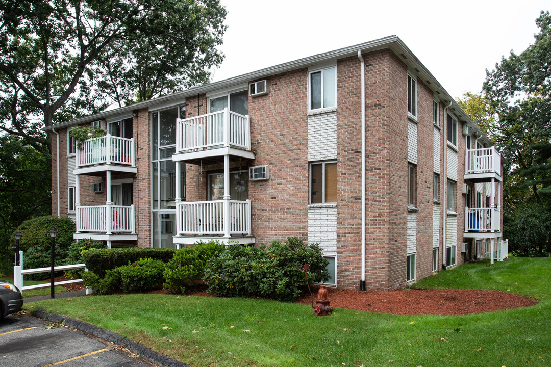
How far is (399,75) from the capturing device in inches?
427

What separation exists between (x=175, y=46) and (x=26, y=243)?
1576 cm

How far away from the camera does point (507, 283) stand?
11.0 metres

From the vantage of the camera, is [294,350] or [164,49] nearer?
[294,350]

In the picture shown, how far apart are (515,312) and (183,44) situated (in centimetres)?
2394

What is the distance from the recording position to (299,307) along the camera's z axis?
7.86 meters

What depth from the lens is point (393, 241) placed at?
32.8 ft

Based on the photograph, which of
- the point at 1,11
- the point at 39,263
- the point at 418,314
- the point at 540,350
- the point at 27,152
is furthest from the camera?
the point at 27,152

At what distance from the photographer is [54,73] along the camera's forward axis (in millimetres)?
25281

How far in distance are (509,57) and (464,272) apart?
2200cm

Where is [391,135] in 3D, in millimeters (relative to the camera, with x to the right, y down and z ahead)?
(3062, -1278, 10086)

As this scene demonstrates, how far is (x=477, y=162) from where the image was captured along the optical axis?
18109mm

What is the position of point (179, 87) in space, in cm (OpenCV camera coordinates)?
(-714, -714, 2839)

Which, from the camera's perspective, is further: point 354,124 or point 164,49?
point 164,49

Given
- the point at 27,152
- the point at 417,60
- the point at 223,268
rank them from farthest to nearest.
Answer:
the point at 27,152, the point at 417,60, the point at 223,268

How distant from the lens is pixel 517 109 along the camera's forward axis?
28.4 meters

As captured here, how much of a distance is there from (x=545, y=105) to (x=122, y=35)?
2832 centimetres

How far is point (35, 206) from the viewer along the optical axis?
26750mm

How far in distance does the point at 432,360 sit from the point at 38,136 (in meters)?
28.0

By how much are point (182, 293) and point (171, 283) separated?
396 mm

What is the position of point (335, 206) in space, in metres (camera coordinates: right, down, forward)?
(1.66, 0.64, 10.53)

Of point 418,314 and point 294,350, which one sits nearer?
point 294,350

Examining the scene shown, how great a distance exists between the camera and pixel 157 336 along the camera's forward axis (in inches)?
240
